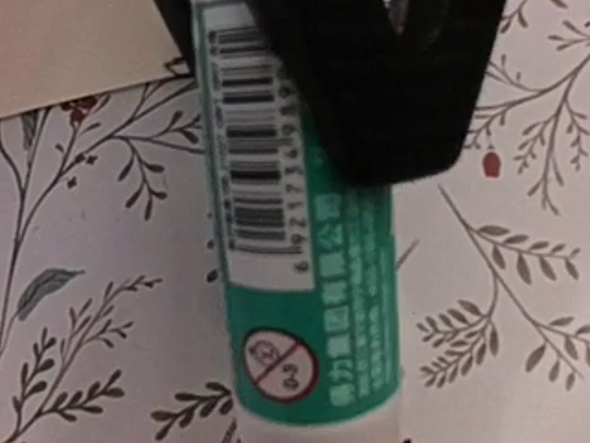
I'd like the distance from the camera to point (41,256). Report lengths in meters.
0.197 m
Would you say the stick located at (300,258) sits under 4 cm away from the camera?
no
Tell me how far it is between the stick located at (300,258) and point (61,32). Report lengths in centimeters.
20.9 cm
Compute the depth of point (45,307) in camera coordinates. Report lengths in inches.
7.5 in
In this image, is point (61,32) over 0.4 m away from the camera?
no
